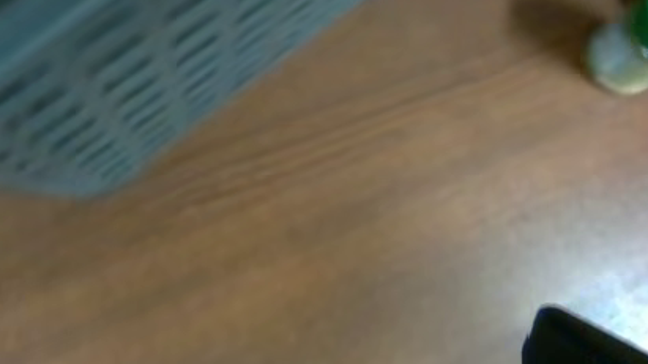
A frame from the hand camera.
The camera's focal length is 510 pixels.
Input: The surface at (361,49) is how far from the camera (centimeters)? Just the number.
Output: 44.3
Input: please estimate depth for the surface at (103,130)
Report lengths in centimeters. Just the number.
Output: 24.7
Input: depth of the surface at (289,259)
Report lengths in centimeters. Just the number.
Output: 39.5
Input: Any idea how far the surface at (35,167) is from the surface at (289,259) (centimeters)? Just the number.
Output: 20.6
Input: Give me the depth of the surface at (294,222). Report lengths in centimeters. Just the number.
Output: 40.1
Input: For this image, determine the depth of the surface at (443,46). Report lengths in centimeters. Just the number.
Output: 45.3
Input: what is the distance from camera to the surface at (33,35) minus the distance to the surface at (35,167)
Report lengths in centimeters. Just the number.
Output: -11.1
